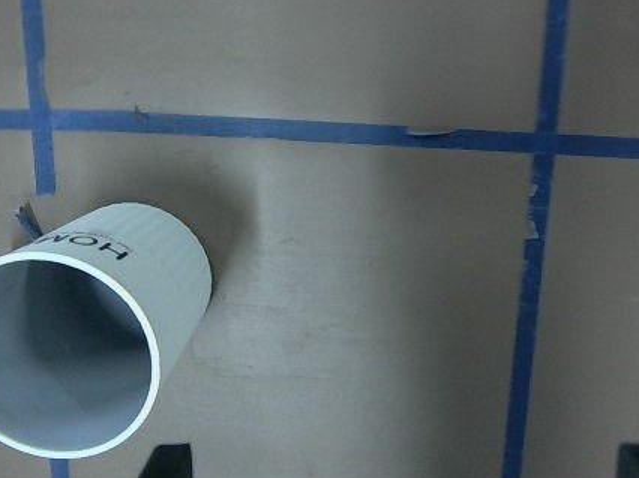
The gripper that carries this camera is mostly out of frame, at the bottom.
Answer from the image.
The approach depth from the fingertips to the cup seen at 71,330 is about 173 mm.
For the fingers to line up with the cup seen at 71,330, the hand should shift 146 mm to the left.
